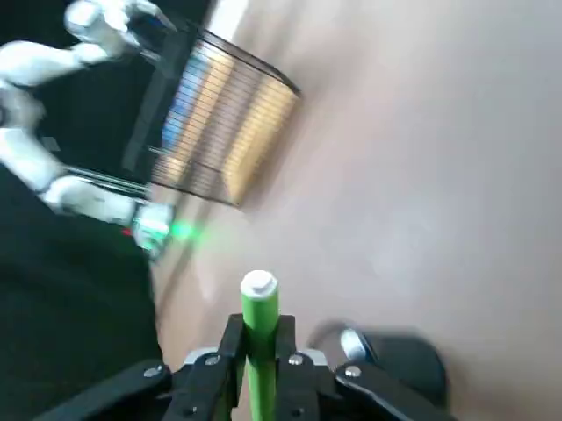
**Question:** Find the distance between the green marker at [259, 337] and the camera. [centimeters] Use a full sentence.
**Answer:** From the viewpoint of this photo, the green marker at [259, 337] is 13.5 cm away.

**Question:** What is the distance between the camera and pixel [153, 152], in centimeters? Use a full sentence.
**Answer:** Pixel [153, 152] has a depth from the camera of 72.2 cm.

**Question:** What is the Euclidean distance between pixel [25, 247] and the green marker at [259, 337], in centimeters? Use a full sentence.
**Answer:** A string stretched from pixel [25, 247] to the green marker at [259, 337] would measure 128.0 cm.

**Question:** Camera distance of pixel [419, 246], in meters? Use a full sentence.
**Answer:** Seen from the camera, pixel [419, 246] lies at a depth of 0.359 m.

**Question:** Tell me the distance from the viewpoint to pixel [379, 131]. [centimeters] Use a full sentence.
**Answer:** Relative to the camera, pixel [379, 131] sits at a depth of 45.4 cm.

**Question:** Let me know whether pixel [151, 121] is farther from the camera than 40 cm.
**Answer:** yep

